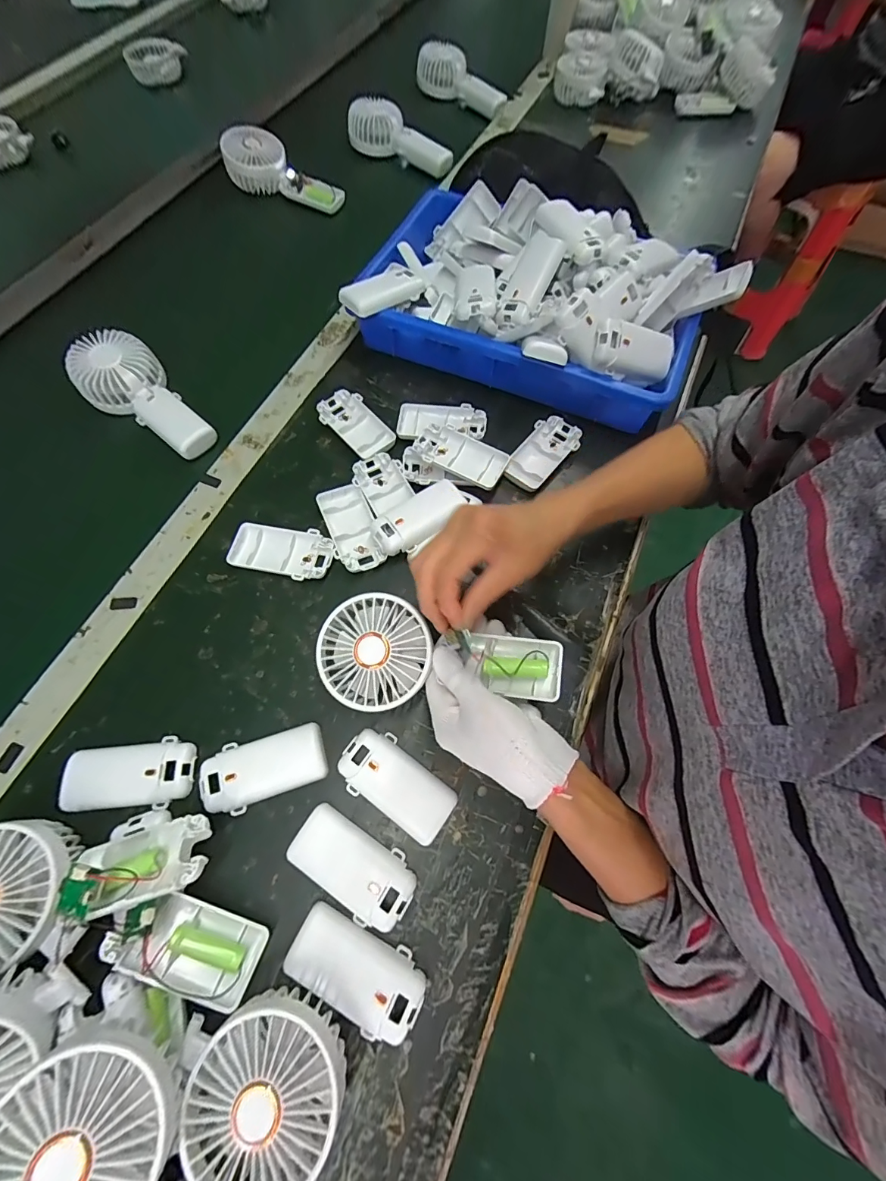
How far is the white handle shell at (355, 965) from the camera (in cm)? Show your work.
Edge pixels: (293, 941), (419, 1014)
Real size ≈ 10.0 cm
Apparent size = √((419 − 293)² + (1014 − 941)²) = 146 px
Focal length ≈ 430 px
Distance = focal length × real size ÷ apparent size = 430 × 10.0 ÷ 146 = 29.5 cm
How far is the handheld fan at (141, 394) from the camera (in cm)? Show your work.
Edge pixels: (80, 337), (199, 457)
Real size ≈ 18.9 cm
Apparent size = √((199 − 80)² + (457 − 337)²) = 169 px
Distance = focal length × real size ÷ apparent size = 430 × 18.9 ÷ 169 = 48.1 cm
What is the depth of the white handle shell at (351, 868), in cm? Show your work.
Edge pixels: (297, 833), (407, 909)
Real size ≈ 9.8 cm
Apparent size = √((407 − 297)² + (909 − 833)²) = 134 px
Distance = focal length × real size ÷ apparent size = 430 × 9.8 ÷ 134 = 31.4 cm
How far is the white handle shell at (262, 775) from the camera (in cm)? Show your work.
Edge pixels: (198, 789), (325, 755)
Real size ≈ 10.3 cm
Apparent size = √((325 − 198)² + (789 − 755)²) = 131 px
Distance = focal length × real size ÷ apparent size = 430 × 10.3 ÷ 131 = 33.8 cm
